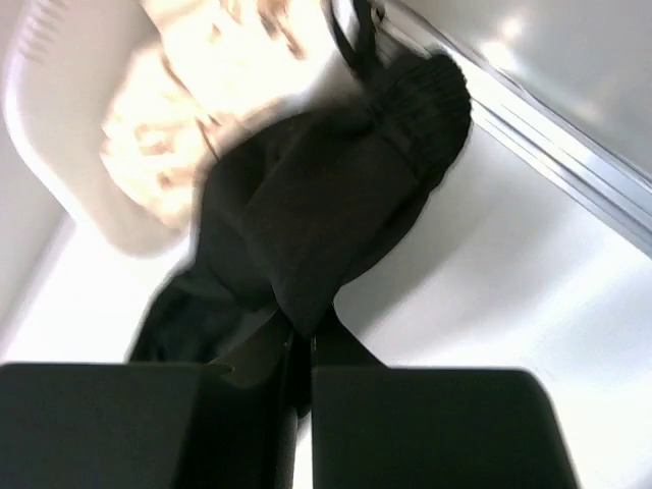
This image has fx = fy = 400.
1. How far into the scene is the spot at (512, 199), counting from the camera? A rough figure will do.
36 centimetres.
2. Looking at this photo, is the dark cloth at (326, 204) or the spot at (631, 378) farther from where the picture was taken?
The spot at (631, 378).
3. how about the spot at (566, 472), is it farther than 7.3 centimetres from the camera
No.
